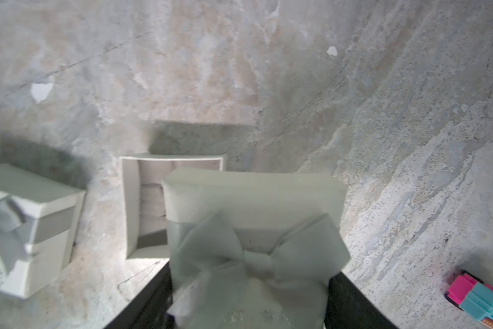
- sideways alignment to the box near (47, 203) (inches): 5.8 to the left
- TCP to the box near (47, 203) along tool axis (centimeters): 4.4
